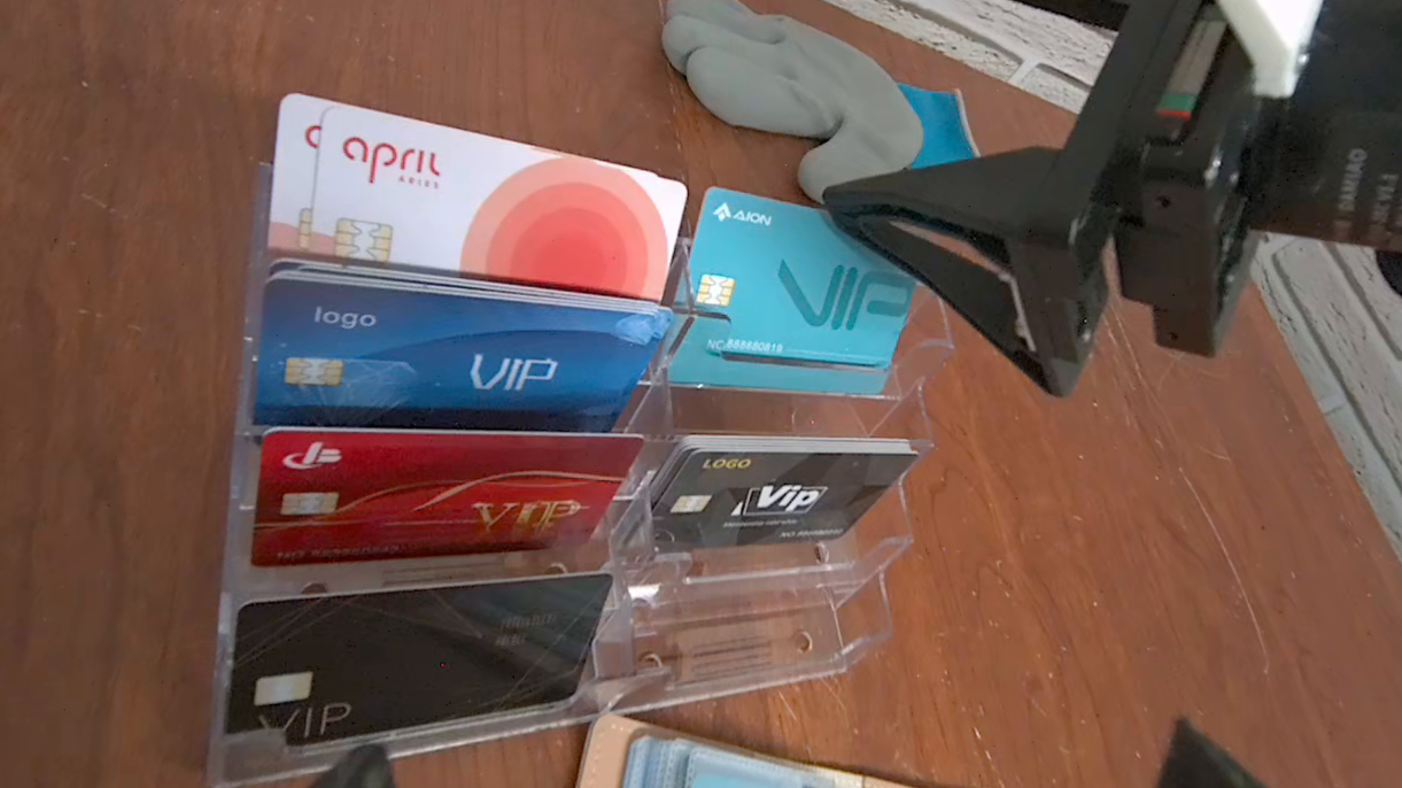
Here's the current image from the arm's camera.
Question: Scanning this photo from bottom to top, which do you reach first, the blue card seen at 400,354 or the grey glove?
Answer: the blue card

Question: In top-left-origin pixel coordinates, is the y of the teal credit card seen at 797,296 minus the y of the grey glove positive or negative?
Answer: positive

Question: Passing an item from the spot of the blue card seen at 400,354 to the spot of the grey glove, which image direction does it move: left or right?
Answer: right

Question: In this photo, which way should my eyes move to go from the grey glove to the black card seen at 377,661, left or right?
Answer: left

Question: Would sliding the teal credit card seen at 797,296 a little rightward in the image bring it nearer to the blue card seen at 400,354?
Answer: no

